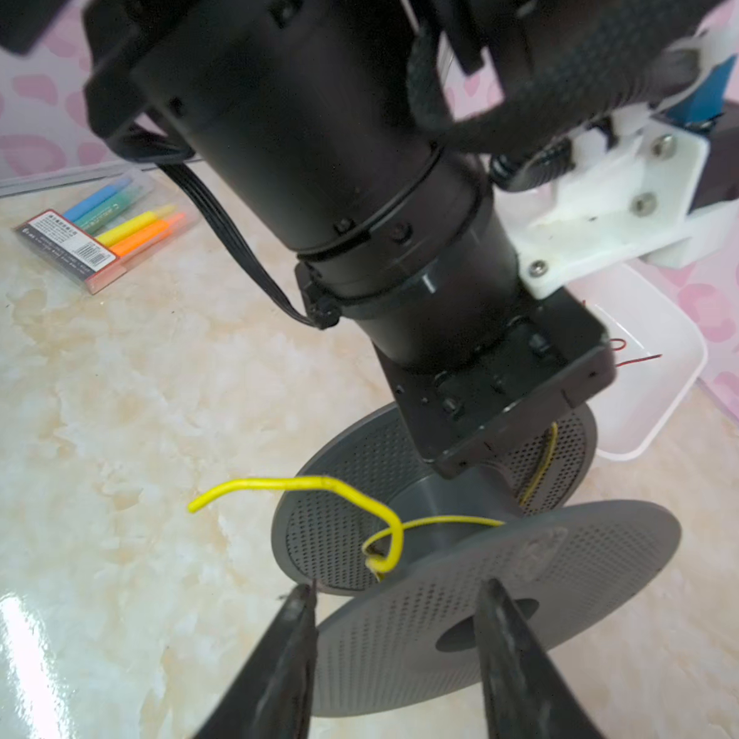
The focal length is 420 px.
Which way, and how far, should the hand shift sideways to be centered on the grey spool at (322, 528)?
36 mm to the left
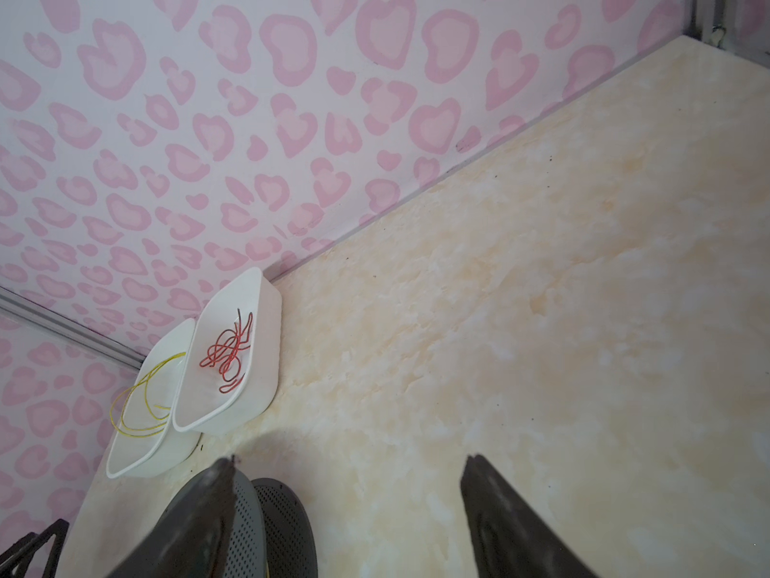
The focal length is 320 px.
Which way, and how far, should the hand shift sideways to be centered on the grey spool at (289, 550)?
54 mm to the left
